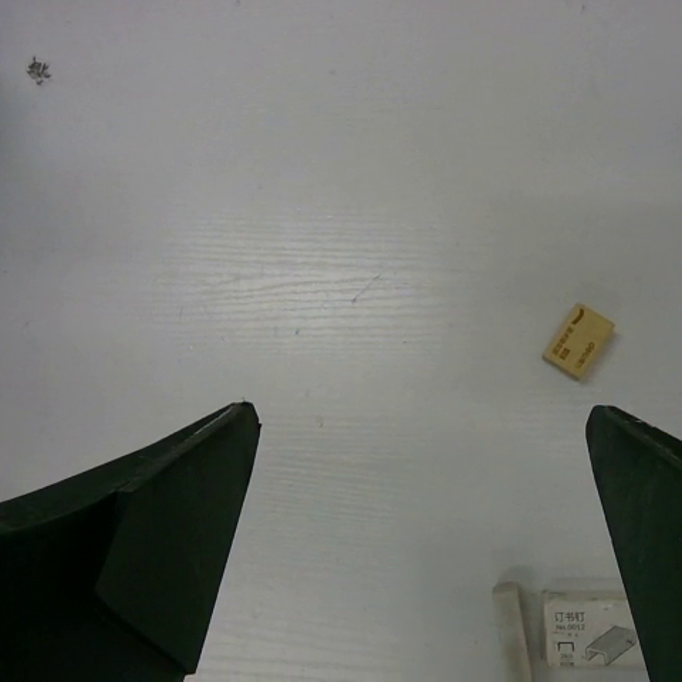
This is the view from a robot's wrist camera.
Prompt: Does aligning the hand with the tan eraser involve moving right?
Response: Yep

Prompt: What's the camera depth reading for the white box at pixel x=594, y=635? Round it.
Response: About 24 centimeters

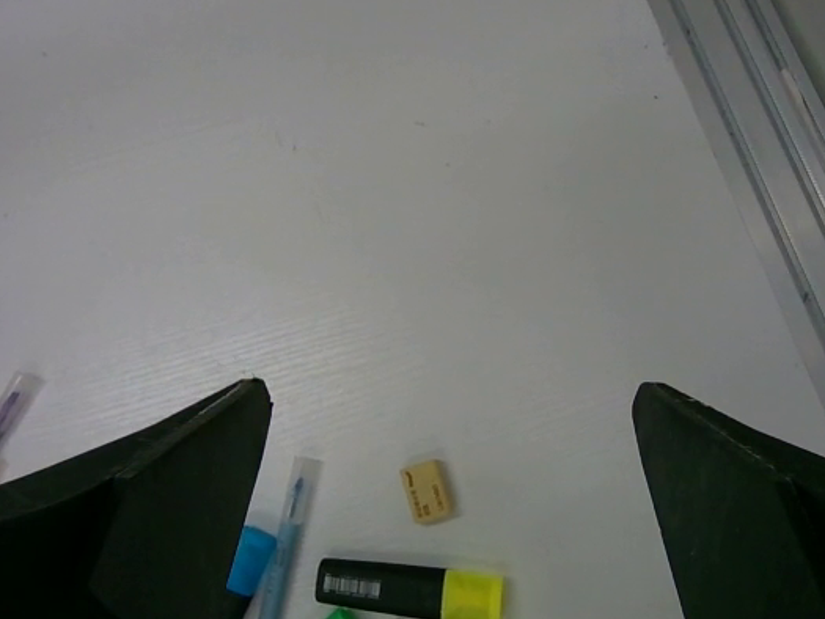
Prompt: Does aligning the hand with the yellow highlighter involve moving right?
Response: Nope

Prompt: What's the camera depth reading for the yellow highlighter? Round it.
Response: About 34 centimeters

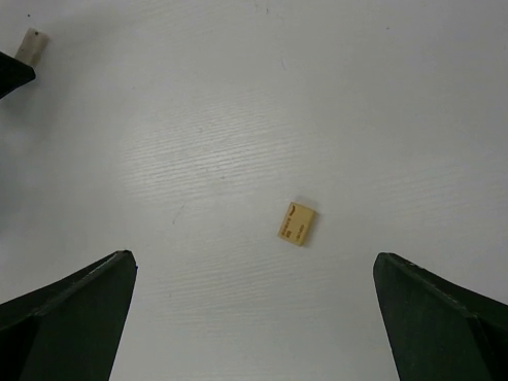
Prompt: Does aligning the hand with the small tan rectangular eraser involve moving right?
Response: Yep

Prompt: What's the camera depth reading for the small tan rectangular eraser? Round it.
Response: About 34 centimeters

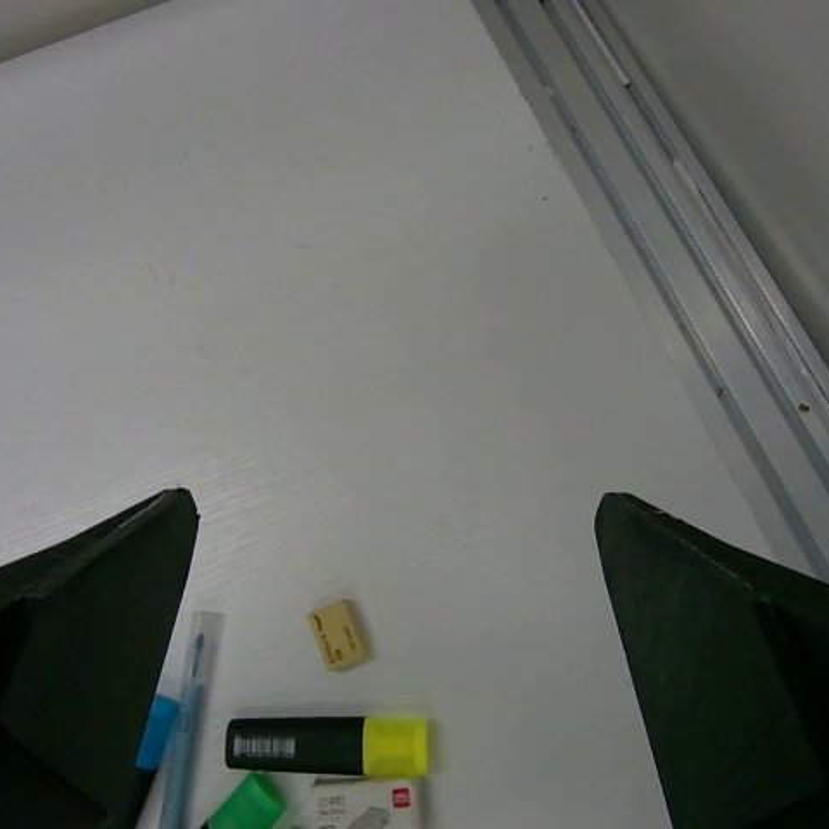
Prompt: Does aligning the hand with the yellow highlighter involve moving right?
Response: Nope

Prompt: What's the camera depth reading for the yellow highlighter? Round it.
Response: About 34 centimeters

